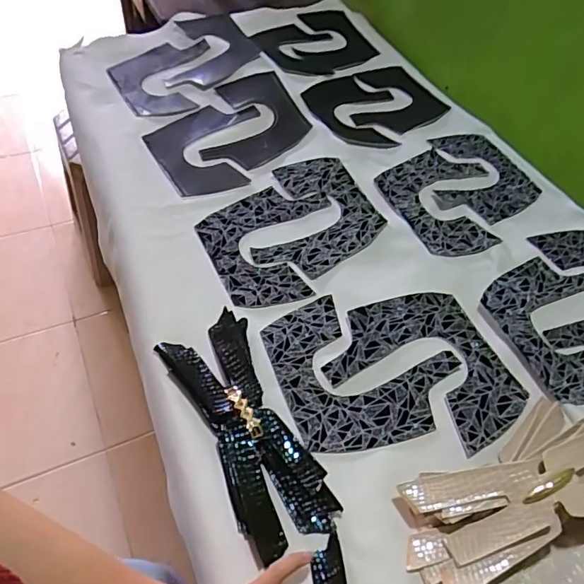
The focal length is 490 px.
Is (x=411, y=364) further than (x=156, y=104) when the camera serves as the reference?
No

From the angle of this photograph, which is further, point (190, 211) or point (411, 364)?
point (190, 211)

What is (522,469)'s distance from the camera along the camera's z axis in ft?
1.427

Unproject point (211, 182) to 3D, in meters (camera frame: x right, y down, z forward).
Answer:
(-0.115, -0.157, 0.706)

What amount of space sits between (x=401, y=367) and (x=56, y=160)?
2.206 meters

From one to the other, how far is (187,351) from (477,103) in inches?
26.19

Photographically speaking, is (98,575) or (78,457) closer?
(98,575)

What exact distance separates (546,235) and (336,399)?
0.377 m

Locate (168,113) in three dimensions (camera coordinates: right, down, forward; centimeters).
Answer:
(-19.9, -28.8, 79.7)

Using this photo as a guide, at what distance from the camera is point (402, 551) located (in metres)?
0.435

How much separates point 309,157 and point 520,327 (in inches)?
14.47

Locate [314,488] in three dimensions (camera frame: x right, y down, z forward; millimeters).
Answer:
(20, 180, 455)

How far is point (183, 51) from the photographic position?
872 mm

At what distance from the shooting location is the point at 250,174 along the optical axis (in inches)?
28.54

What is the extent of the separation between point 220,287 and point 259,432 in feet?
0.636

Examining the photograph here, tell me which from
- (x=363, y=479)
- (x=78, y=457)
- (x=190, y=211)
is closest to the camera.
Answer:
(x=363, y=479)

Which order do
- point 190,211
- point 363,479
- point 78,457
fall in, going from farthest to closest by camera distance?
point 78,457 > point 190,211 > point 363,479

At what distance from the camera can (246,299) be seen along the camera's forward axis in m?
0.591

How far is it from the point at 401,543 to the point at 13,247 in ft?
4.772

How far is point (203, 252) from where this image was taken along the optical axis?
0.631 metres

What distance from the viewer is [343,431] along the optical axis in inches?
19.67

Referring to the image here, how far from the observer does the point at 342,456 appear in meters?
0.485

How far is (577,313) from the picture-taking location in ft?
1.952
